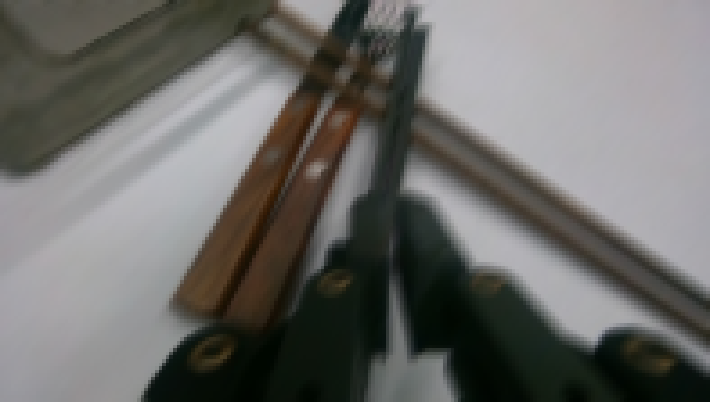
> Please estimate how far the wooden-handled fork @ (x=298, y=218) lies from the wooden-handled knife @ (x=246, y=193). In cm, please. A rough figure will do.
2
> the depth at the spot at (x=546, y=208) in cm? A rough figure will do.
15
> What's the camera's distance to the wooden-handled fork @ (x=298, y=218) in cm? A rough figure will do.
13
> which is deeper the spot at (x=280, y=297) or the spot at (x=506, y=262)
spot at (x=506, y=262)
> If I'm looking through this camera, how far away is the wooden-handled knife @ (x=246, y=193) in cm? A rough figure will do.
13
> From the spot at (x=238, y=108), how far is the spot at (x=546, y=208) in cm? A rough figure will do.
14
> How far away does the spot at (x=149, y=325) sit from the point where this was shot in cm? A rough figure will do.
12
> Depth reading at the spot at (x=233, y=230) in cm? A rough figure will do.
12
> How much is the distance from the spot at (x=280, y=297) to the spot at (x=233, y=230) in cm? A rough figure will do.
3
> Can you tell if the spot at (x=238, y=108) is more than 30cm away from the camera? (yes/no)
No.
